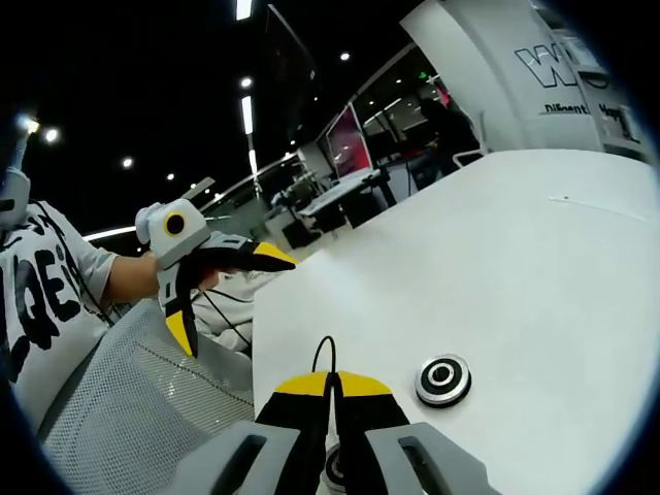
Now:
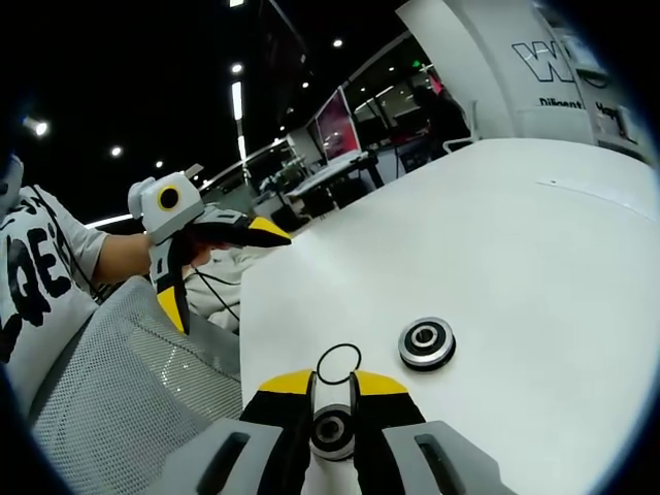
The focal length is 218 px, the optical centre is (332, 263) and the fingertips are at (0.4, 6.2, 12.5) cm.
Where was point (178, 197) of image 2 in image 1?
[184, 223]
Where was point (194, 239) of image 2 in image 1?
[201, 264]
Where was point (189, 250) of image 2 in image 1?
[196, 274]
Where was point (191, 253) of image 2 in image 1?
[198, 276]
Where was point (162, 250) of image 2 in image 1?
[170, 274]
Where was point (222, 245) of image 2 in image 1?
[229, 270]
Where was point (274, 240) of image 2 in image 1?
[279, 265]
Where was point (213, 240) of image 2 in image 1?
[220, 265]
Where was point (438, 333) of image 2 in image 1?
[455, 371]
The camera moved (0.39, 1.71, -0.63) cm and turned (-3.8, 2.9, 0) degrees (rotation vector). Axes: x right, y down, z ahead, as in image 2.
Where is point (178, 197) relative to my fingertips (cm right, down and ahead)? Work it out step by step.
Match in image 1: (184, 223)
Lens distortion: too large to triangulate
Depth by eye ≈ 19.4 cm
Right of the camera ≈ -17.3 cm
Down from the camera ≈ -7.5 cm
Offset = (right, down, depth) − fingertips = (-17.3, -7.5, 19.4) − (0.4, 6.2, 12.5) = (-17.7, -13.7, 6.9) cm
Between the fingers? no
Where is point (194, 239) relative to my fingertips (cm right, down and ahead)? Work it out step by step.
Match in image 1: (201, 264)
Lens distortion: too large to triangulate
Depth by eye ≈ 23.3 cm
Right of the camera ≈ -17.2 cm
Down from the camera ≈ -2.9 cm
Offset = (right, down, depth) − fingertips = (-17.2, -2.9, 23.3) − (0.4, 6.2, 12.5) = (-17.6, -9.1, 10.8) cm
Between the fingers? no
